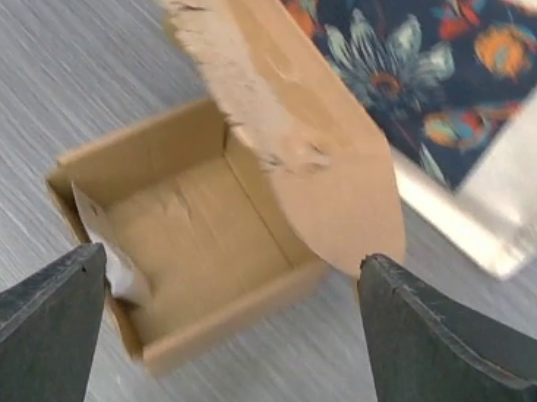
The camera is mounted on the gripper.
**Question:** How close are the fingertips to the small cardboard box at (236, 193), distance-wise?
[A] 0.210 m [B] 0.400 m
**Answer:** A

